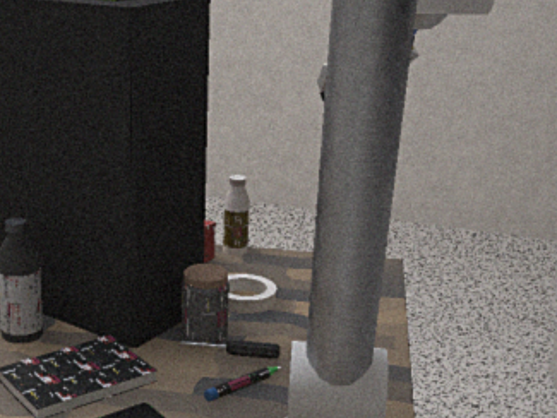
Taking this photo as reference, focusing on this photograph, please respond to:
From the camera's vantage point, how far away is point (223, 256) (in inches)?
67.47

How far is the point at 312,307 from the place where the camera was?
3.320 feet

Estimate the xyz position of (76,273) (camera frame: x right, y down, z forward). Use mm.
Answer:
(-311, 99, 1367)

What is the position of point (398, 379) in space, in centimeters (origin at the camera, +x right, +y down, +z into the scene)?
(16.7, 24.2, 131.6)

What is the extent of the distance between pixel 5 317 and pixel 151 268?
0.237 metres

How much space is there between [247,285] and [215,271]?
20.9 centimetres

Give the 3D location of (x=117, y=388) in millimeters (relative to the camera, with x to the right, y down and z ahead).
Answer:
(-219, 247, 1216)

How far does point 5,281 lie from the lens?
1.302 meters

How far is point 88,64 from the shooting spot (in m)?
1.242

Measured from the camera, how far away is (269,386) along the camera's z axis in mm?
1271

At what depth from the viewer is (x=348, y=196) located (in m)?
0.920

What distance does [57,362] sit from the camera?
1.254 metres

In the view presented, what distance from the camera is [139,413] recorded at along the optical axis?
1.163 meters

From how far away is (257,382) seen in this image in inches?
50.28

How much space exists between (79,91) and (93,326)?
1.213 ft
